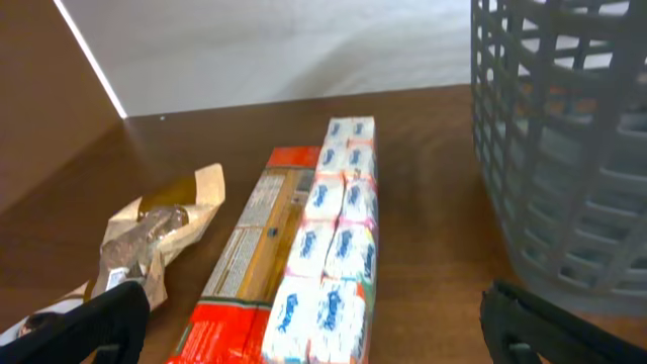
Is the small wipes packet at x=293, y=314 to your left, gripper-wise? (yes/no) yes
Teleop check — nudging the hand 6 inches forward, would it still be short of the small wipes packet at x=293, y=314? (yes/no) no
